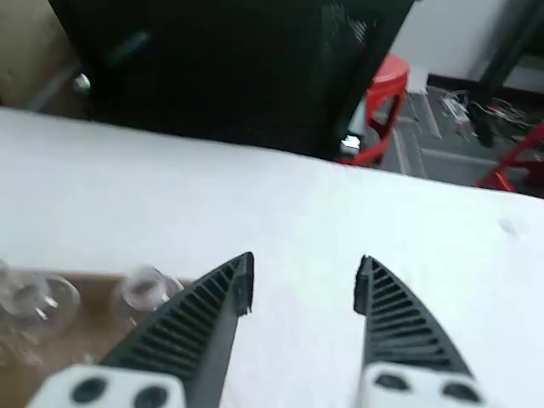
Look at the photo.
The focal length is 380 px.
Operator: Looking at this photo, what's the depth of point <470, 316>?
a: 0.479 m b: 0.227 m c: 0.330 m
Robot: c
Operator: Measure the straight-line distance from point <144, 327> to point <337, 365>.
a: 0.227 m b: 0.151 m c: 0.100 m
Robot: a
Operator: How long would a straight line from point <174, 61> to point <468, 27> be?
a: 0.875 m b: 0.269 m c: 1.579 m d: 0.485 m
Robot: c
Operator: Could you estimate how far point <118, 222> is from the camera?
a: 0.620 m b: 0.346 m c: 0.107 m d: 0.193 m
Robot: b
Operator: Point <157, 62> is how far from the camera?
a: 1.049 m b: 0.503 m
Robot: b
